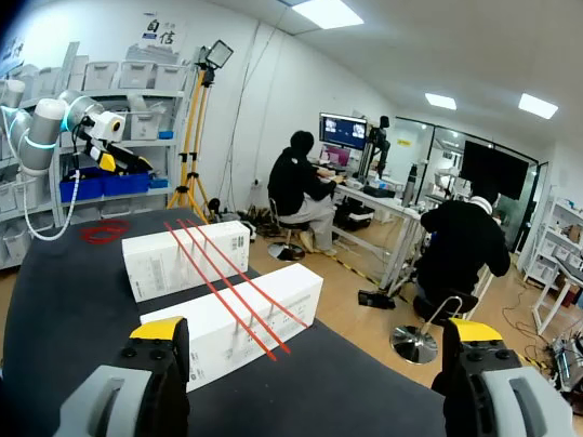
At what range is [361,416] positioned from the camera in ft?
0.71

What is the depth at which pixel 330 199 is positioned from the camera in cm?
207.4

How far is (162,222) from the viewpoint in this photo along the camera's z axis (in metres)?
0.70

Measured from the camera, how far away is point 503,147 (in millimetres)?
3442

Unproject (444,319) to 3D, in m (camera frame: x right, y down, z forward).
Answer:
(0.808, 0.549, 0.937)

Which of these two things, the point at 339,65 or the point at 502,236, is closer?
the point at 502,236

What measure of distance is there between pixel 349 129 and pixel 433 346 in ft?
7.26

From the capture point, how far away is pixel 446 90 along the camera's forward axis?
9.083 ft

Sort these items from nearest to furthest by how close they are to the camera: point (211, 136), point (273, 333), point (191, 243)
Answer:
point (273, 333), point (191, 243), point (211, 136)

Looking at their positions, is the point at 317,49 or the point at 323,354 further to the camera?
the point at 317,49

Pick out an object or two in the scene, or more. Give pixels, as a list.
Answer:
- tape strands (228, 285)

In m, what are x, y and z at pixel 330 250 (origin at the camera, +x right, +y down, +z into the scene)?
(0.398, 0.329, 2.311)

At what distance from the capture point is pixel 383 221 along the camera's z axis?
3812 mm

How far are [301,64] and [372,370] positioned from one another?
139.56 inches

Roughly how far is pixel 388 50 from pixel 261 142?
2.19m

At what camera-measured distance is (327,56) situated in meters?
3.03

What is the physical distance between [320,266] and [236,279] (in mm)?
1704

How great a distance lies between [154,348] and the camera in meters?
0.07
